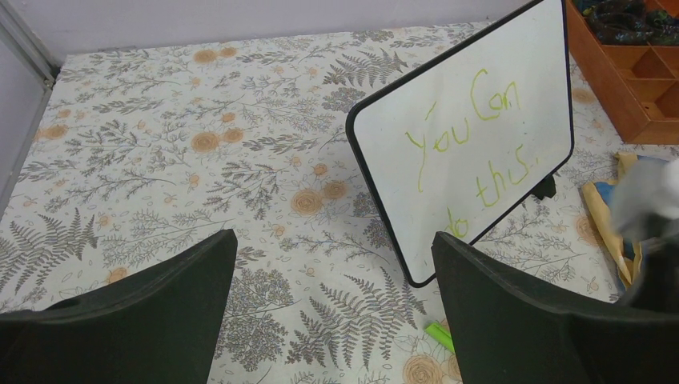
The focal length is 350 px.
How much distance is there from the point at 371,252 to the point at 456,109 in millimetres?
187

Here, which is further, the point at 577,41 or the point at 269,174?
the point at 577,41

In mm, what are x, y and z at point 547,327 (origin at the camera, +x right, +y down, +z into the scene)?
(41, 27, 68)

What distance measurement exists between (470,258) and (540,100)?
1.180ft

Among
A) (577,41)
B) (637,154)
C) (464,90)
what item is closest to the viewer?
(464,90)

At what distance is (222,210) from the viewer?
43.6cm

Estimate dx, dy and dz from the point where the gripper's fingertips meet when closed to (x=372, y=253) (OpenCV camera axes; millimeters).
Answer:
(40, 50, 261)

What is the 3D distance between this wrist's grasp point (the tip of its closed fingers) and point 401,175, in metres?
0.179

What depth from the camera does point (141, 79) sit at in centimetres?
56.6

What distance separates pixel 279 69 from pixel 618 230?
0.542 metres

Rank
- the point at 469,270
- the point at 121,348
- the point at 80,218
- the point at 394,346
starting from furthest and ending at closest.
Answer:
the point at 80,218, the point at 394,346, the point at 469,270, the point at 121,348

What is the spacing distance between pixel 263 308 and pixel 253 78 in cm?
38.3

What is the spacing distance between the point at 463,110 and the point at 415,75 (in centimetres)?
6.9

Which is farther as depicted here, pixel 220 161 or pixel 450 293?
pixel 220 161

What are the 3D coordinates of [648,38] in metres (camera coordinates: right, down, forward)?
(0.512, -0.261, 0.568)

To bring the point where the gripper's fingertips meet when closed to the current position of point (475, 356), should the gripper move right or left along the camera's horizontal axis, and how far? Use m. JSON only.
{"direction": "right", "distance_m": 0.043}

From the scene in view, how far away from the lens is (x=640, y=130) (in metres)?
0.491

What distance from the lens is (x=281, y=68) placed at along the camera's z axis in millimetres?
588

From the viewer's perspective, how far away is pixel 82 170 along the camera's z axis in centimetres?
46.4

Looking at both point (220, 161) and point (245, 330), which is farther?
point (220, 161)

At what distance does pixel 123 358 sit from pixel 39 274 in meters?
0.436

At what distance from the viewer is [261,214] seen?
0.434 meters

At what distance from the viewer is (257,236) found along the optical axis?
418 millimetres

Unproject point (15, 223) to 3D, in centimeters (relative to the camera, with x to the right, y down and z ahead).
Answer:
(-40.1, 3.4, 41.9)

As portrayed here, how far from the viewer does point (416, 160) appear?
1.048 feet

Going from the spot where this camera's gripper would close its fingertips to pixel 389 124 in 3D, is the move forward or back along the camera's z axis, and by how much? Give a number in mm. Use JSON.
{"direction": "forward", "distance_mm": 145}

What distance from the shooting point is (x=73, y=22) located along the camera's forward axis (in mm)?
558
